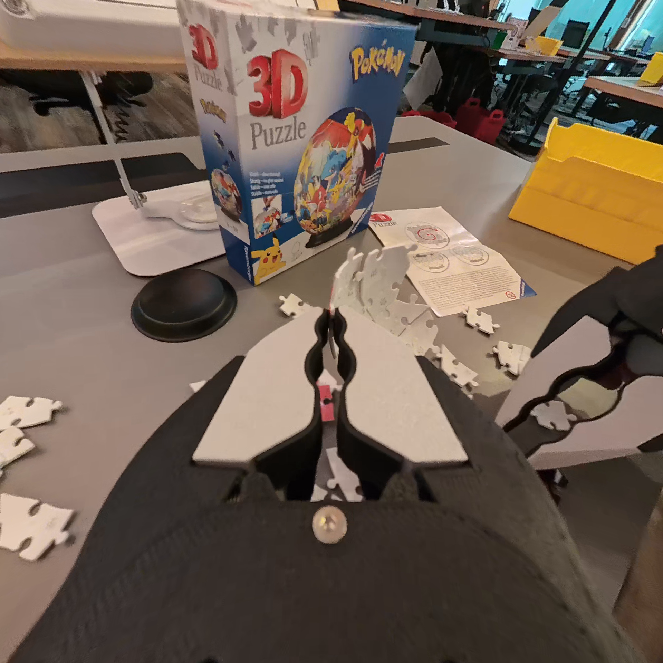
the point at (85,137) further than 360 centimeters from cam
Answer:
No.
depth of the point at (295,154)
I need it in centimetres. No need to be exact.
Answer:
23
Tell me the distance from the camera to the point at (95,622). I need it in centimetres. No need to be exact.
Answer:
4
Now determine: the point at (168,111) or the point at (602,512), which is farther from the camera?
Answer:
point at (168,111)
